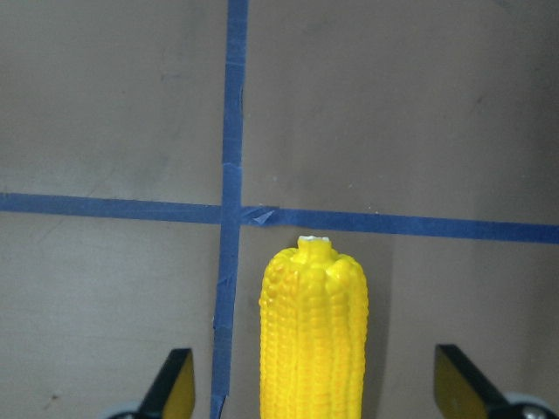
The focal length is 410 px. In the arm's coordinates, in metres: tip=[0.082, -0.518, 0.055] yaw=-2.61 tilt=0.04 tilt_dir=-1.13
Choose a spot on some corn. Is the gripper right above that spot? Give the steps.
Corn: at (313, 301)
Spot straight below the gripper: (309, 347)
Offset right in the picture: about 0.001 m
Offset up in the picture: about 0.019 m
Picture right, in the arm's axes = (cos(yaw), sin(yaw)) = (cos(-2.61), sin(-2.61)) = (-0.862, -0.507)
Picture up, in the arm's axes = (-sin(yaw), cos(yaw)) = (0.507, -0.862)
Move = offset right * picture right + offset up * picture up = 0.001 * (-0.862, -0.507) + 0.019 * (0.507, -0.862) = (0.009, -0.017) m
Target = tip + move = (0.082, -0.518) + (0.009, -0.017) = (0.091, -0.535) m
Distance to move = sqrt(0.009^2 + (-0.017)^2) = 0.019 m
Lined up (within 0.02 m)? 0.019 < 0.02, so yes
